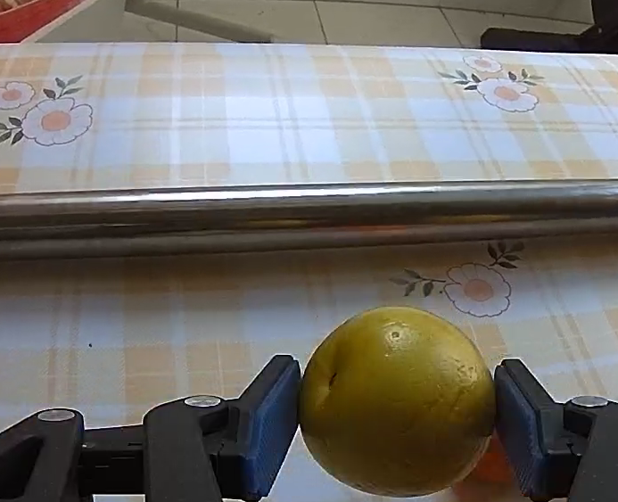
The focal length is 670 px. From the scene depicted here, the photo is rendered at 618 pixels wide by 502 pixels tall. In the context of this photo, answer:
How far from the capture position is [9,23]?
0.808 m

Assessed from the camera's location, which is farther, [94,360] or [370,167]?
[370,167]

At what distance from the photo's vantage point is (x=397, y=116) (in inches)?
14.30

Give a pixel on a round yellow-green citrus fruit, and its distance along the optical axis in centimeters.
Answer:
[398,401], 12.8 centimeters

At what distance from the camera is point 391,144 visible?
344mm

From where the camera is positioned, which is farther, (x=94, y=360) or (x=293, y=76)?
(x=293, y=76)

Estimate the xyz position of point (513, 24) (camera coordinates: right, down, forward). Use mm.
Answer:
(468, -527, 1440)

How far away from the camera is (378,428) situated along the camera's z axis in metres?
0.128

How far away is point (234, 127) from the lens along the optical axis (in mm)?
339

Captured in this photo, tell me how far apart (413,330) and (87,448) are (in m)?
0.071

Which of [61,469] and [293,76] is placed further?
[293,76]

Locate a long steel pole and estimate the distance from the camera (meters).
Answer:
(317,214), 0.272 meters

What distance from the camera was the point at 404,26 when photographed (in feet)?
4.494

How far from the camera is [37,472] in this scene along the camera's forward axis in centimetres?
8.1

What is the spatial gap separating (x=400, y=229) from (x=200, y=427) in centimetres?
19.4

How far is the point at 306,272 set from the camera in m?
0.281

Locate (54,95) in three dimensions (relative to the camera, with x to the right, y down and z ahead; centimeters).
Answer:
(-14.1, -8.2, 34.0)

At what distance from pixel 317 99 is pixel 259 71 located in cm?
4.1

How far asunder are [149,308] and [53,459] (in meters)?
0.177
